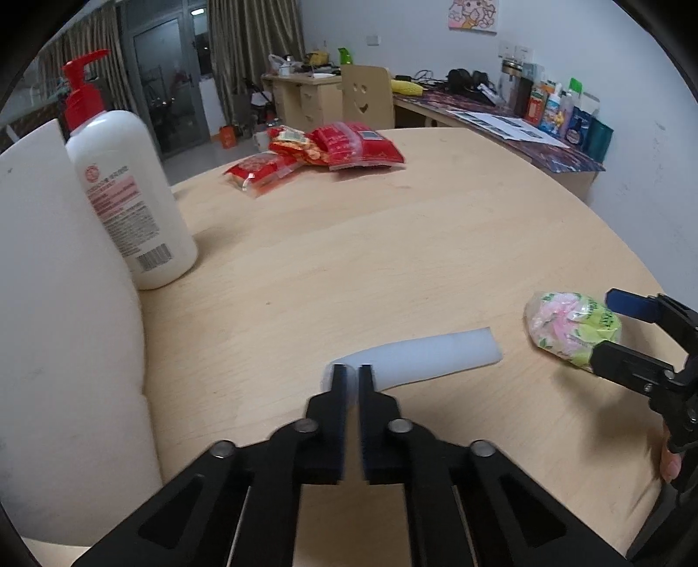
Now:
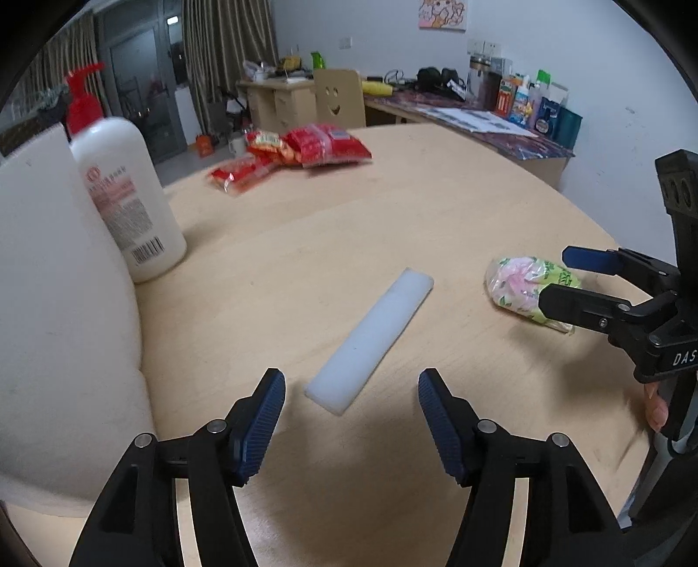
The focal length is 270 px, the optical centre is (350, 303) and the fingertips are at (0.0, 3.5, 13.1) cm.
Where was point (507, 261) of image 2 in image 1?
[551, 297]
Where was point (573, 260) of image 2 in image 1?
[616, 304]
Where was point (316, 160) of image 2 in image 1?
[345, 162]
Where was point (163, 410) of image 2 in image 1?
[166, 442]
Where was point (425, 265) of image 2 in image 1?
[458, 291]
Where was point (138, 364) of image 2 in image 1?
[141, 387]
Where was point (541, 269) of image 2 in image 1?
[584, 309]
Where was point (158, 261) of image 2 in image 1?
[166, 269]
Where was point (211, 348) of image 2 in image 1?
[220, 377]
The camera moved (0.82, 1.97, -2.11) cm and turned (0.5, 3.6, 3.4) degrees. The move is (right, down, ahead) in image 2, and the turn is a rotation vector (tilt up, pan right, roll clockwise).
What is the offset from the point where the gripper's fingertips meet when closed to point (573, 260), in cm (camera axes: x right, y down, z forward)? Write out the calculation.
In image 1: (616, 304)
Lens distortion: too large to triangulate
Depth by eye ≈ 16.5 cm
Right of the camera ≈ 18.5 cm
Down from the camera ≈ -3.6 cm
Offset = (right, down, depth) - fingertips = (18.5, -3.6, 16.5) - (0.0, 3.5, 13.1) = (18.5, -7.1, 3.4) cm
If I closed now, would that point be between the fingertips? no
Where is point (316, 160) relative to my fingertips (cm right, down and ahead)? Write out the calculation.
In image 1: (345, 162)
Lens distortion: too large to triangulate
Depth by eye ≈ 27.0 cm
Right of the camera ≈ -3.8 cm
Down from the camera ≈ -16.1 cm
Offset = (right, down, depth) - fingertips = (-3.8, -16.1, 27.0) - (0.0, 3.5, 13.1) = (-3.8, -19.6, 13.9) cm
If I closed now, would that point be between the fingertips? no
